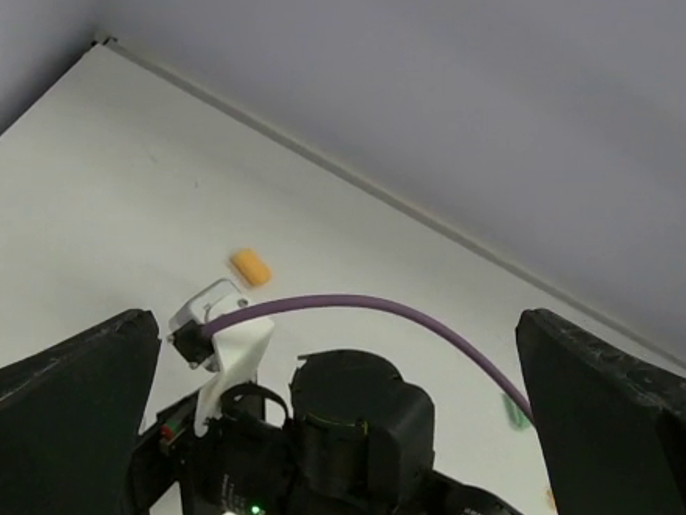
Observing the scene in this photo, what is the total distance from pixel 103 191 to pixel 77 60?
0.24 m

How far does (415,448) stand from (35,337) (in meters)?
0.34

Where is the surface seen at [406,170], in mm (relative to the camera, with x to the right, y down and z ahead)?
(86, -118, 827)

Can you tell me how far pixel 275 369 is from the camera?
58.2 cm

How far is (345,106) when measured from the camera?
2.545ft

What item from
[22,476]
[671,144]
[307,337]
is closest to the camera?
[22,476]

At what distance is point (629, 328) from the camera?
0.94 metres

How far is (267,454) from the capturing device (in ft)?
1.14

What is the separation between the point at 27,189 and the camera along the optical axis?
0.56 m

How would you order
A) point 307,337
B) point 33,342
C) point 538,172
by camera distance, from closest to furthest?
point 33,342
point 307,337
point 538,172

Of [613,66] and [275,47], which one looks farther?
[275,47]

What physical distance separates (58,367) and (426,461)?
24.3 cm

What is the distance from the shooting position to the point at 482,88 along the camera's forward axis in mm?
719

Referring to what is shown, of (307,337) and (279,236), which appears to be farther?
(279,236)

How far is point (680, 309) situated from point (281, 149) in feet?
2.12

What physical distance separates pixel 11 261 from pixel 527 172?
1.964 ft

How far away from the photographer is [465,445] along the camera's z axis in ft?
2.10

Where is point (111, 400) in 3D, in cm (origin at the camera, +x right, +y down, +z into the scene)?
(-4.7, 2.9, 12.6)

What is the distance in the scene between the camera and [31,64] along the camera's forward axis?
626 millimetres

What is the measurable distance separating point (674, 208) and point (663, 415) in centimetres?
80.8

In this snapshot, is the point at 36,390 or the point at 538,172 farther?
the point at 538,172

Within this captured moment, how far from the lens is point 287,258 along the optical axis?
2.202ft

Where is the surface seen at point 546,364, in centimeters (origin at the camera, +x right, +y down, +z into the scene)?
(4.4, 2.3, 13.0)
